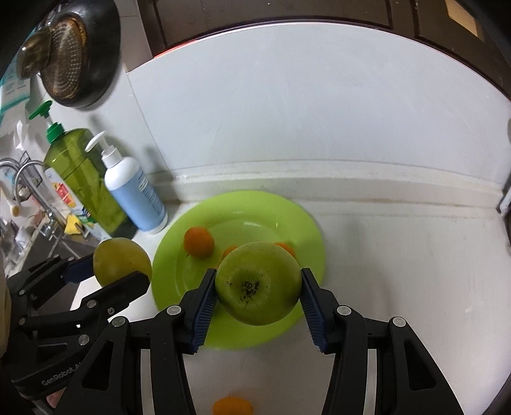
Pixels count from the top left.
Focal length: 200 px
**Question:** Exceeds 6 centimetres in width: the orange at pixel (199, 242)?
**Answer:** Nope.

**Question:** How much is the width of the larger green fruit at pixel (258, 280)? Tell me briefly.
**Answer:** Best guess: 4.6 centimetres.

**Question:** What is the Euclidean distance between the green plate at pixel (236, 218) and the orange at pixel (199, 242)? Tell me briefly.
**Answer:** Just about 7.4 centimetres.

